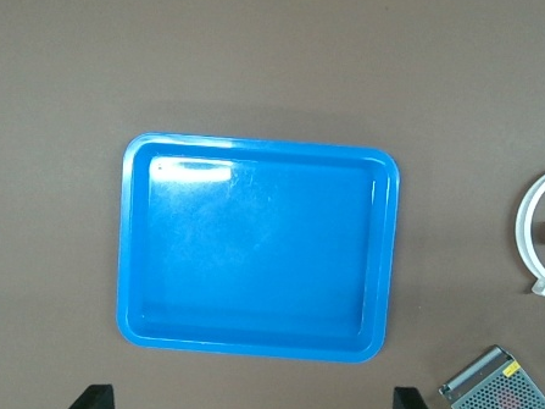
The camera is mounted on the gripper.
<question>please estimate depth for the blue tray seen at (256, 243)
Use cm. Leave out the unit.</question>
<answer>60.7</answer>
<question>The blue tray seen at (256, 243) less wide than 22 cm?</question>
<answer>no</answer>
